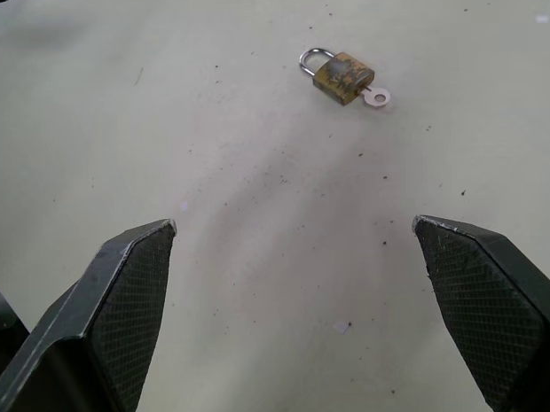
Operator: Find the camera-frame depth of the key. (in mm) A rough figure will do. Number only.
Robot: 151
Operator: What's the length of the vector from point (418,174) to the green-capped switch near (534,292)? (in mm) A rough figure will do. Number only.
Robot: No green-capped switch in view.
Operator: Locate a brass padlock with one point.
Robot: (341,75)
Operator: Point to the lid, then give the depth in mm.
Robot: No lid in view.
